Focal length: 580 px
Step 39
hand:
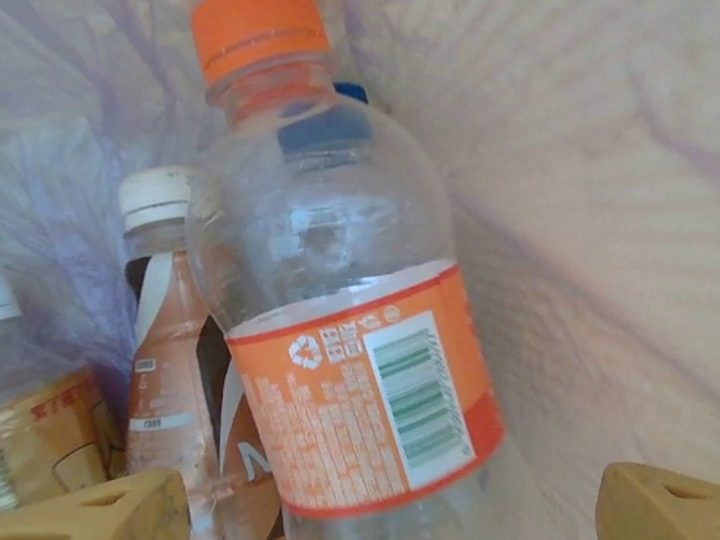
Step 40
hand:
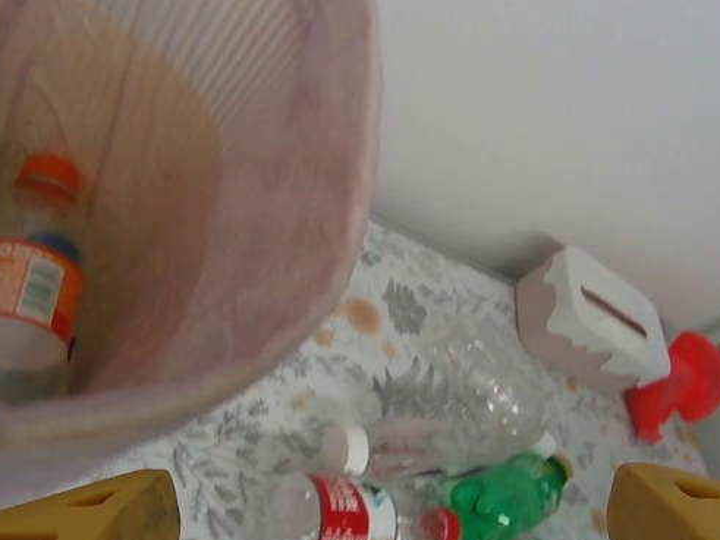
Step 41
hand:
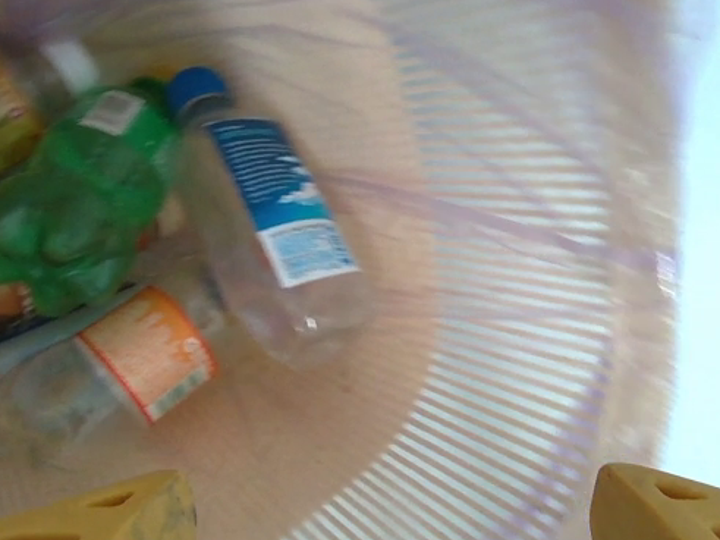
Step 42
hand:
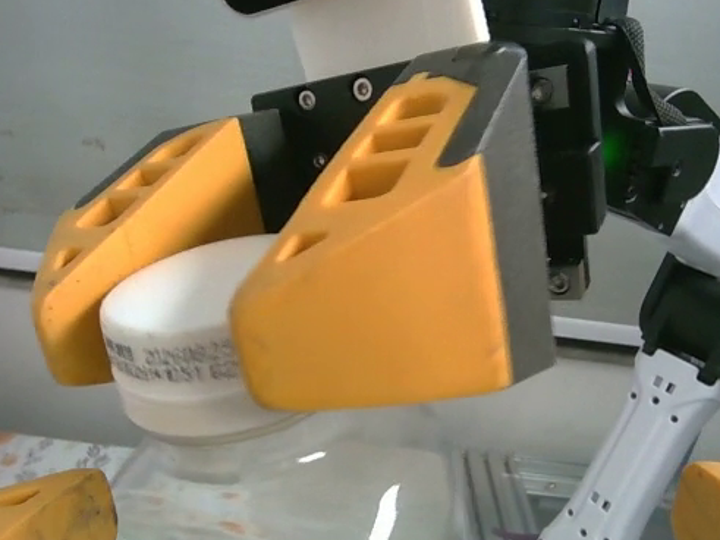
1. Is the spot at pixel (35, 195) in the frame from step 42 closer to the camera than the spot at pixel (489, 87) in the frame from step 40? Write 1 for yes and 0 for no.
0
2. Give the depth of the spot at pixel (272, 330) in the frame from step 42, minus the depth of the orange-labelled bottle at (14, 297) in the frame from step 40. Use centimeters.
-19.7cm.
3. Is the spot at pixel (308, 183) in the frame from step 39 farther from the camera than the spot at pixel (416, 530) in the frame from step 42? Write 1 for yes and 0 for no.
1
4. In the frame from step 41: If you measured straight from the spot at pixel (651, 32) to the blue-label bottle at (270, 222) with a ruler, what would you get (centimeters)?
Approximately 16.3cm.
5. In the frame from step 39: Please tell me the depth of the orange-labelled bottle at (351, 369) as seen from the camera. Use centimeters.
Approximately 11.4cm.
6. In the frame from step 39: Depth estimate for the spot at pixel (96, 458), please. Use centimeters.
Approximately 18.6cm.
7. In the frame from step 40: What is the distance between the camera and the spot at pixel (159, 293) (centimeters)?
Approximately 28.0cm.
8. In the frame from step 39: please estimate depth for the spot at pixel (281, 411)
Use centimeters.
Approximately 12.1cm.
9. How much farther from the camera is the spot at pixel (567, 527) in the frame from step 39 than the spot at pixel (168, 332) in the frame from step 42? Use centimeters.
6.4cm.
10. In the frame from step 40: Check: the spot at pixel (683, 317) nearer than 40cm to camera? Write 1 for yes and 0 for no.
0
